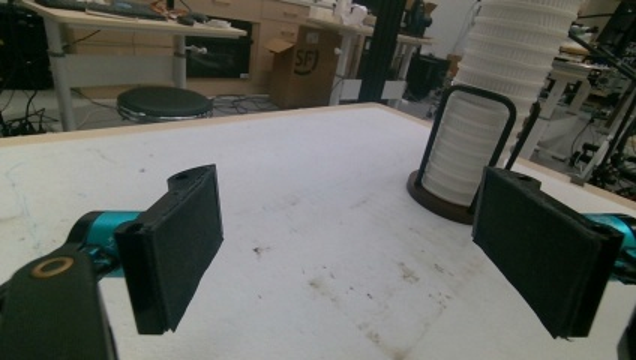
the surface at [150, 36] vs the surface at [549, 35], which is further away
The surface at [150, 36] is more distant.
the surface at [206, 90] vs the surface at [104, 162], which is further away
The surface at [206, 90] is more distant.
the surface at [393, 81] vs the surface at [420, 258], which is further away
The surface at [393, 81] is more distant.
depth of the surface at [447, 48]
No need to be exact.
Approximately 418 centimeters.
